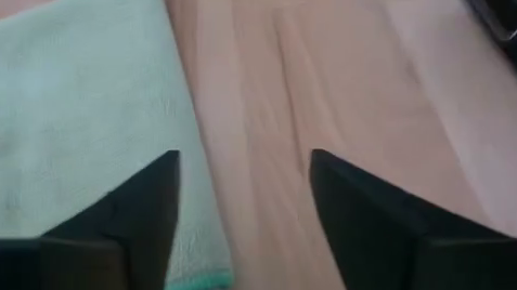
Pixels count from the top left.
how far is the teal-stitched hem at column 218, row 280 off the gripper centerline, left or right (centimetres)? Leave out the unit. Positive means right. -0.9
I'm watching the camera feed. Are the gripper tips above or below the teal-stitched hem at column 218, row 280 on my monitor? above
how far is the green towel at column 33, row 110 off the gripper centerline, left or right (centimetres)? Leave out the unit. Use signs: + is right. -12.0
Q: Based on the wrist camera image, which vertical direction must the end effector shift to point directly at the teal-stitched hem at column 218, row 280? down
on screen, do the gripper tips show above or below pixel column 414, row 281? above
